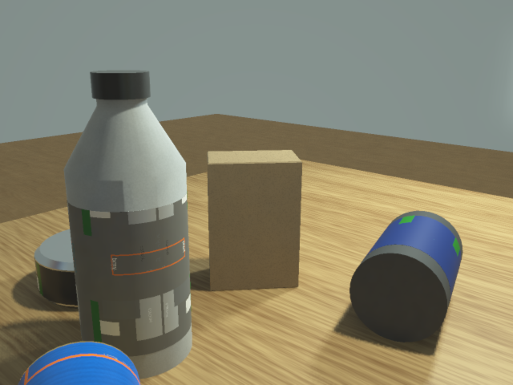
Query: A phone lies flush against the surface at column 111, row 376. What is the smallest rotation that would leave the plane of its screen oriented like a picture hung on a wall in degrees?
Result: 59
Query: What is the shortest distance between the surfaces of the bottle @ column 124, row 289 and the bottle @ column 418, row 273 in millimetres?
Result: 100
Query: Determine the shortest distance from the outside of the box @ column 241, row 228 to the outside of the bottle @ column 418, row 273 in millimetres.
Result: 50
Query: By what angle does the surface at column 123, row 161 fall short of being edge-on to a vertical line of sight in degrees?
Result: 31
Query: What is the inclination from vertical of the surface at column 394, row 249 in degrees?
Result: 80
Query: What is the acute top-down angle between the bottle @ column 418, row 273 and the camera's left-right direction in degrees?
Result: 63
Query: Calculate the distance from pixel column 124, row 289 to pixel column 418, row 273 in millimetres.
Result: 168
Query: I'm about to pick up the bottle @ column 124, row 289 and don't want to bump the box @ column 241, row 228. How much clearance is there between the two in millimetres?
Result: 48
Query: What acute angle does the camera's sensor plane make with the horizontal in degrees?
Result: 74
